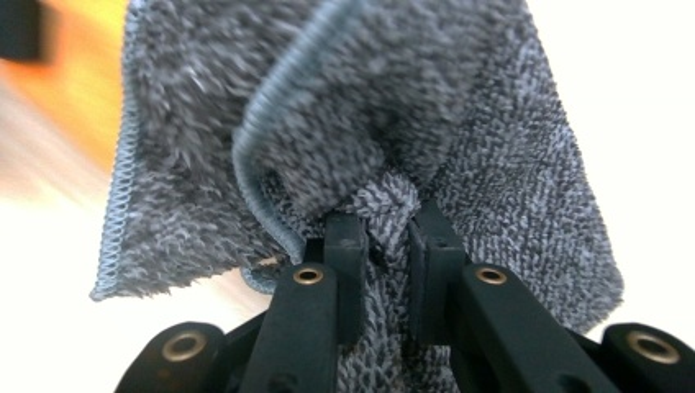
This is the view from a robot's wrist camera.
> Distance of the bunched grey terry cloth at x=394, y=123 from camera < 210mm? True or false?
true
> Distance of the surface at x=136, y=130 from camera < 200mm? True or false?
true
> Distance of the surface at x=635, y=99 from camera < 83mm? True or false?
false
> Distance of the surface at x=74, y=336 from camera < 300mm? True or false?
true
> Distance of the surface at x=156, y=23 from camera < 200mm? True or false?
true
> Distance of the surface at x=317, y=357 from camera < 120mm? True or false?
true
